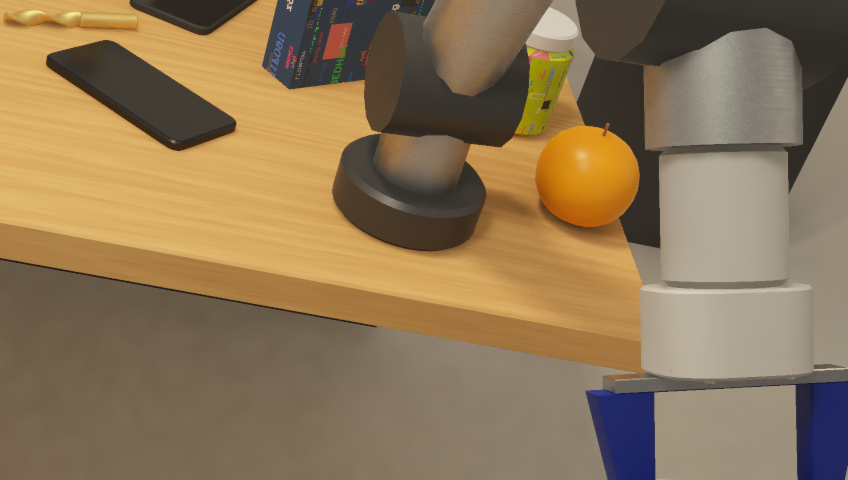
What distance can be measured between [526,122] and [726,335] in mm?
600

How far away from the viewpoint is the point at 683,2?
1.607ft

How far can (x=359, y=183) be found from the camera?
0.90 meters

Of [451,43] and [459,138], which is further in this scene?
[459,138]

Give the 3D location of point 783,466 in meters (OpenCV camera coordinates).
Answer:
(0.540, 0.340, 1.970)

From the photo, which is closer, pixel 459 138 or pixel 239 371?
pixel 459 138

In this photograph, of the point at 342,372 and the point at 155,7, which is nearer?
the point at 155,7

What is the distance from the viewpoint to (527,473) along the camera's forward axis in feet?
5.88

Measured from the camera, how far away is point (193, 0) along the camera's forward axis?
113.0 centimetres

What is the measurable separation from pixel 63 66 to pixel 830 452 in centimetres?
64.9

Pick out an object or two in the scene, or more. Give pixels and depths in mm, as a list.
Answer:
- phone (141, 94): 970 mm

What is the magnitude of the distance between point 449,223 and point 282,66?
241 mm

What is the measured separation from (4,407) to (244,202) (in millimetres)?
849

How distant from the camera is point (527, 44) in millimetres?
1058

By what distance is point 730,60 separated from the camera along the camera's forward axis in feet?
1.66

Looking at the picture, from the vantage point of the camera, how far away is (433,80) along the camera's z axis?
33.50 inches

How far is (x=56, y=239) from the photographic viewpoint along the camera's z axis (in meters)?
0.82

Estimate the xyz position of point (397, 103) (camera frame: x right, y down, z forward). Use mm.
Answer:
(-17, -89, 850)
